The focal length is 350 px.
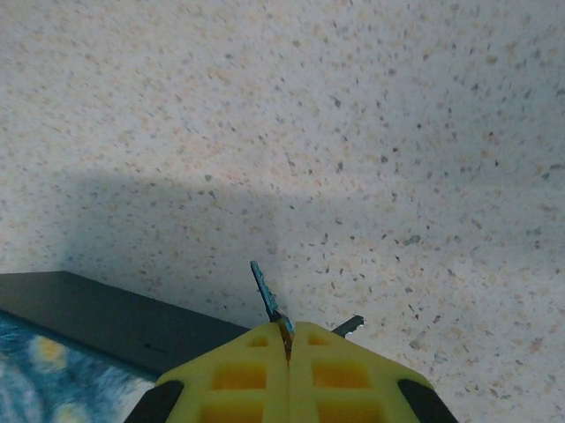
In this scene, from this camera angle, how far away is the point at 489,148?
14.3 cm

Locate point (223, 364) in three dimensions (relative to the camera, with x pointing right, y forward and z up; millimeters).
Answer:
(-12, 71, -31)

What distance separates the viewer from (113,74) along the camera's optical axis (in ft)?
0.730

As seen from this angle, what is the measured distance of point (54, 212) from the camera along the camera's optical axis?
0.745 ft

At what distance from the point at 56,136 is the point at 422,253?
0.243m

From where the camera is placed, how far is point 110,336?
0.406 feet

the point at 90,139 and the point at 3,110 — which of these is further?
the point at 3,110

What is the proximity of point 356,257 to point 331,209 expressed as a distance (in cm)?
2.5

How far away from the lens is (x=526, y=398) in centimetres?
13.0

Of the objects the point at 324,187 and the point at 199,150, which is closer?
the point at 324,187

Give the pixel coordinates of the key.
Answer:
[264,294]

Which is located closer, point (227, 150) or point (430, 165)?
point (430, 165)

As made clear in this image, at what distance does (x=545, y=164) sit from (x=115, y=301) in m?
0.202

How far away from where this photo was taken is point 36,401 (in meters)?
0.113

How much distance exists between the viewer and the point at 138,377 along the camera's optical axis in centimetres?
10.2

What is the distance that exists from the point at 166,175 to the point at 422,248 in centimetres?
14.2

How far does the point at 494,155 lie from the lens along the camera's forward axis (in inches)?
5.60

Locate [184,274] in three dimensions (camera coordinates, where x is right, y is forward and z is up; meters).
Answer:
(-0.054, 0.187, -0.032)
